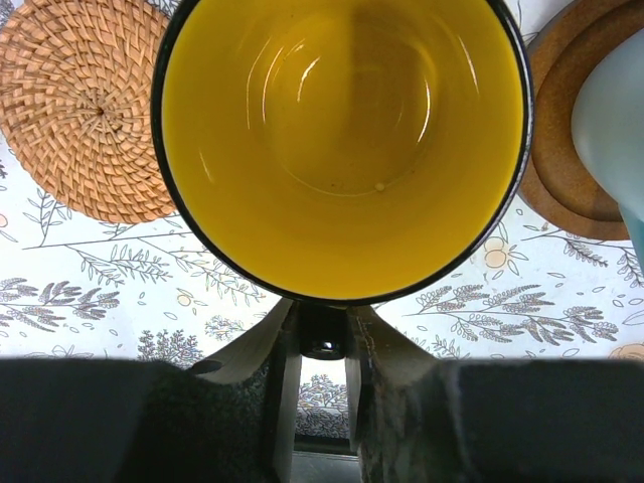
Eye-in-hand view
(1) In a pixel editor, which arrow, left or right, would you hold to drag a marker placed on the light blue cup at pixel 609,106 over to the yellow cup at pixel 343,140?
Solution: Left.
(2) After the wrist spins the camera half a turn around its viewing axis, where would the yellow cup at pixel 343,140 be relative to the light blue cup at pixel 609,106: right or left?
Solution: Right.
